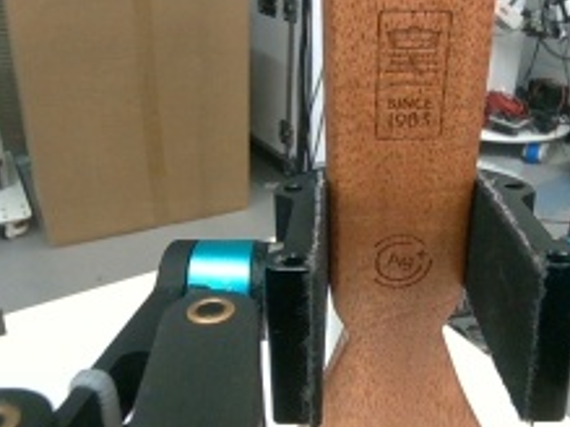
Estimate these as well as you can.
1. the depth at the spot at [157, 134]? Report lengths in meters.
2.02 m
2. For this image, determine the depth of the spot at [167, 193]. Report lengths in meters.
2.13 m
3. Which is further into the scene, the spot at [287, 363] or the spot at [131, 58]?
the spot at [131, 58]
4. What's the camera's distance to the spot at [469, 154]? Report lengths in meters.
0.09 m
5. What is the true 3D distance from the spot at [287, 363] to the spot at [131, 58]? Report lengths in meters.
1.94 m
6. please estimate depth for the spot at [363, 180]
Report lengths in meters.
0.09 m
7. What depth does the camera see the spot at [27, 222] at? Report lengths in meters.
2.16 m
